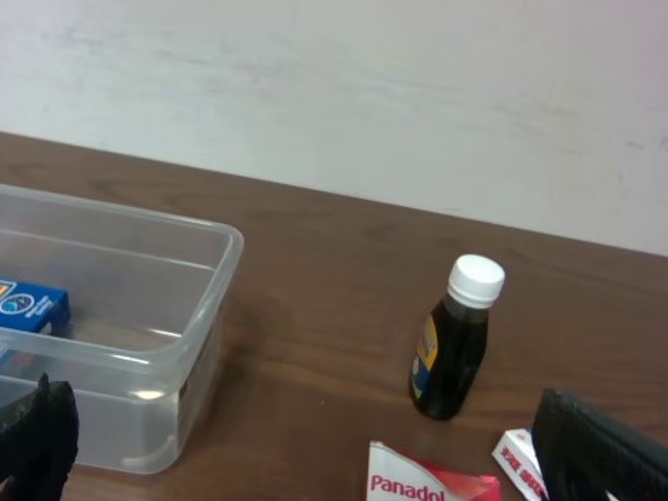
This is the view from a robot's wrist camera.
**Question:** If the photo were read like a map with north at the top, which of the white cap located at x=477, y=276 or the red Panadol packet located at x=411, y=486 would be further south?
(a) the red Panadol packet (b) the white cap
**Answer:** a

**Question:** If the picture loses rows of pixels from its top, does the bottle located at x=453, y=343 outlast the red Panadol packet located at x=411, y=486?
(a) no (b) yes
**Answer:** a

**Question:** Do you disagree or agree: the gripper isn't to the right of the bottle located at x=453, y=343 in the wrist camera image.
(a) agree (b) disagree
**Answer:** a

